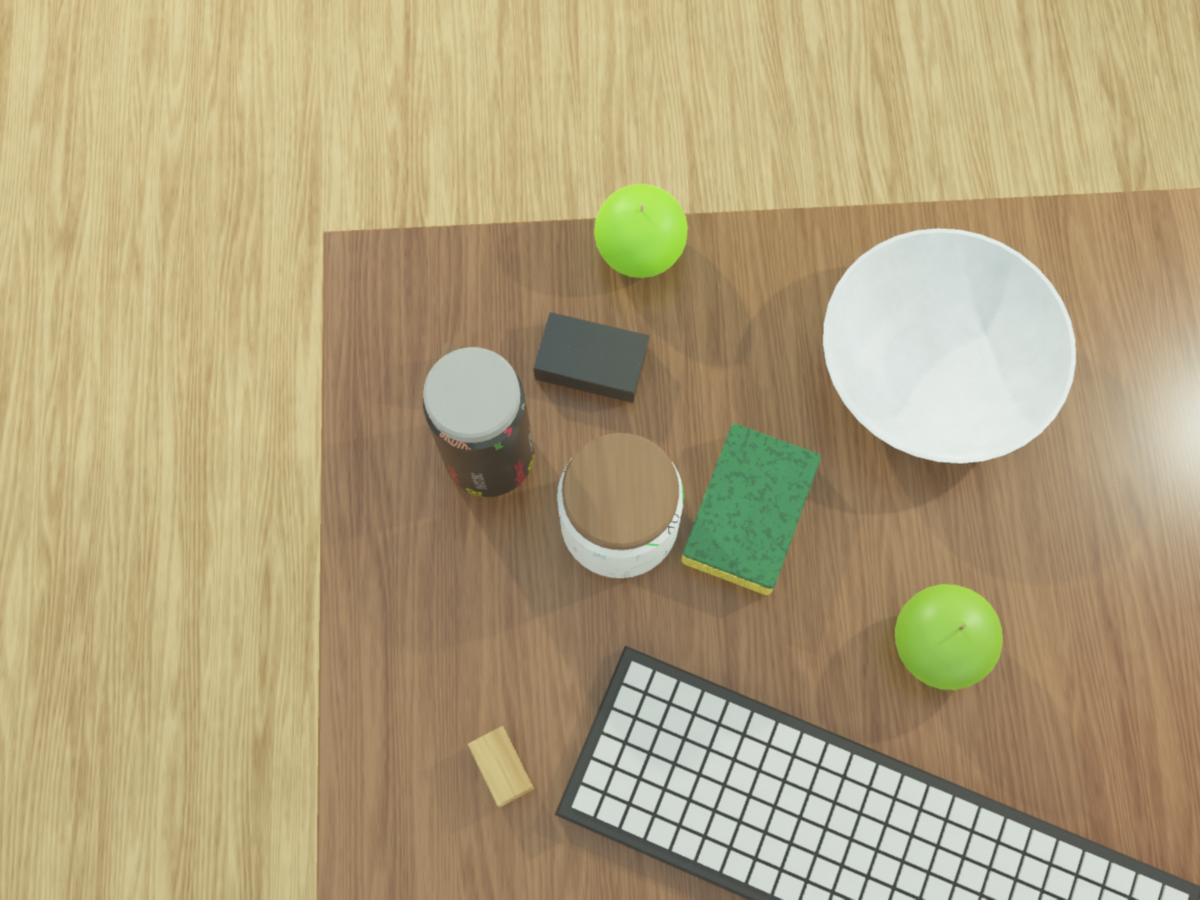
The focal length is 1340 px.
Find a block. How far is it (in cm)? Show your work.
Location: (591, 357)
Edges: (540, 345), (642, 369)
Apparent size = √((642 - 540)² + (369 - 345)²) = 105 px
Physical size ≈ 8.1 cm
Depth = focal length · physical size / apparent size = 1340 · 8.1 / 105 = 103.4 cm
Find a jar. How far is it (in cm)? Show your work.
Location: (479, 421)
Edges: (433, 437), (526, 406)
Apparent size = √((526 - 433)² + (437 - 406)²) = 98 px
Physical size ≈ 6.6 cm
Depth = focal length · physical size / apparent size = 1340 · 6.6 / 98 = 90.2 cm
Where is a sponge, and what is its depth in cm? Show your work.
Location: (751, 509)
Edges: (725, 579), (777, 439)
Apparent size = √((777 - 725)² + (579 - 439)²) = 149 px
Physical size ≈ 11.4 cm
Depth = focal length · physical size / apparent size = 1340 · 11.4 / 149 = 102.5 cm
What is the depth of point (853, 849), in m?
0.93
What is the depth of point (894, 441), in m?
1.00
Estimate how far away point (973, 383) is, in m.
1.05
